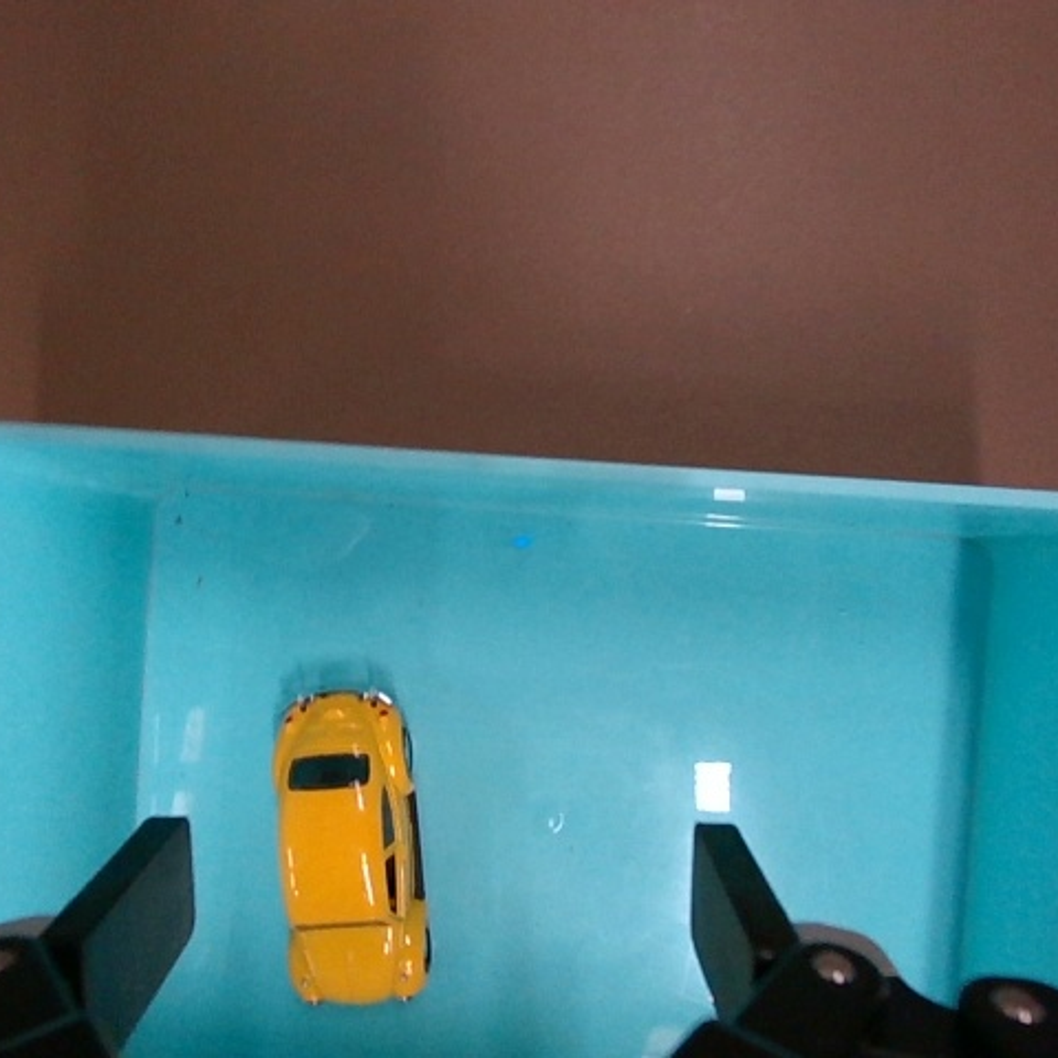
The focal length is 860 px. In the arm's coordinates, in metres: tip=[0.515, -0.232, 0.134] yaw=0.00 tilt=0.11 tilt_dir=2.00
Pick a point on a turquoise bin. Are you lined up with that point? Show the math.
Turquoise bin: at (933, 688)
Going straight down, the gripper lands at: (489, 693)
Gap right in the image ≈ 0.156 m
Gap up in the image ≈ 0.000 m
Image right, in the arm's axes = (cos(yaw), sin(yaw)) = (cos(0.00), sin(0.00)) = (1.000, 0.000)
Image up, in the arm's axes = (-sin(yaw), cos(yaw)) = (0.000, 1.000)
Move = gap right · image right + gap up · image up = 0.156 · (1.000, 0.000) + 0.000 · (0.000, 1.000) = (0.156, 0.000) m
New position = tip + move = (0.515, -0.232) + (0.156, 0.000) = (0.671, -0.232) m
Length of the move = √(0.156² + 0.000²) = 0.156 m
Lined up (within 0.02 m)? 0.156 ≥ 0.02, so no
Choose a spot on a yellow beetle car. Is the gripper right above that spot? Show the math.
Yellow beetle car: at (351, 843)
Going straight down, the gripper lands at: (489, 693)
Gap right in the image ≈ -0.044 m
Gap up in the image ≈ -0.043 m
Image right, in the arm's axes = (cos(yaw), sin(yaw)) = (cos(0.00), sin(0.00)) = (1.000, 0.000)
Image up, in the arm's axes = (-sin(yaw), cos(yaw)) = (0.000, 1.000)
Move = gap right · image right + gap up · image up = -0.044 · (1.000, 0.000) + (-0.043) · (0.000, 1.000) = (-0.044, -0.043) m
New position = tip + move = (0.515, -0.232) + (-0.044, -0.043) = (0.471, -0.275) m
Length of the move = √((-0.044)² + (-0.043)²) = 0.062 m
Lined up (within 0.02 m)? 0.062 ≥ 0.02, so no
